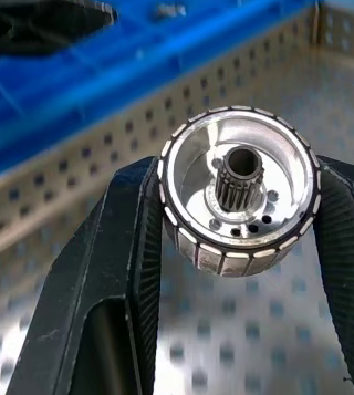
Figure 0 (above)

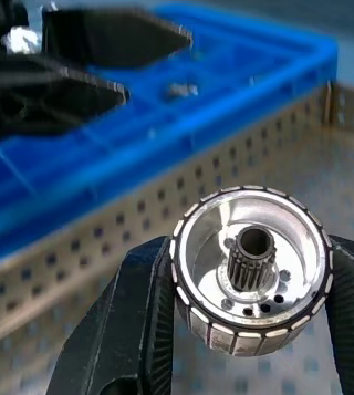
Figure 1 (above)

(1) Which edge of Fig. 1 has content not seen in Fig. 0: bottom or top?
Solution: top
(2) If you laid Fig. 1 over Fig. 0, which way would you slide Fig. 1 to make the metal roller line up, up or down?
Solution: up
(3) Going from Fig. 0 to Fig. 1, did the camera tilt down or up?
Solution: up
